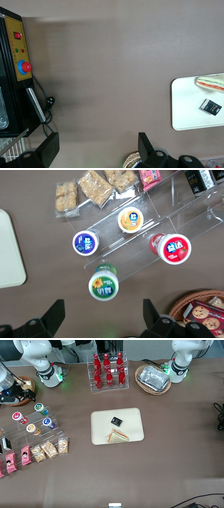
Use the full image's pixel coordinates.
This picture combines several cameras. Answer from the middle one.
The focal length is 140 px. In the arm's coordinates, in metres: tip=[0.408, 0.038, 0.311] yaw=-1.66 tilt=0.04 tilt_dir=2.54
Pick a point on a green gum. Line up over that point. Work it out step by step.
Green gum: at (103, 285)
Going straight down, the gripper lands at: (109, 276)
Offset right in the image ≈ -0.010 m
Offset up in the image ≈ -0.018 m
Image right, in the arm's axes = (cos(yaw), sin(yaw)) = (cos(-1.66), sin(-1.66)) = (-0.089, -0.996)
Image up, in the arm's axes = (-sin(yaw), cos(yaw)) = (0.996, -0.089)
Move = offset right * image right + offset up * image up = -0.010 * (-0.089, -0.996) + (-0.018) * (0.996, -0.089) = (-0.017, 0.012) m
New position = tip + move = (0.408, 0.038) + (-0.017, 0.012) = (0.391, 0.050) m
Distance to move = sqrt((-0.017)^2 + 0.012^2) = 0.021 m
Lined up before the move (within 0.02 m)? 0.021 >= 0.02, so no
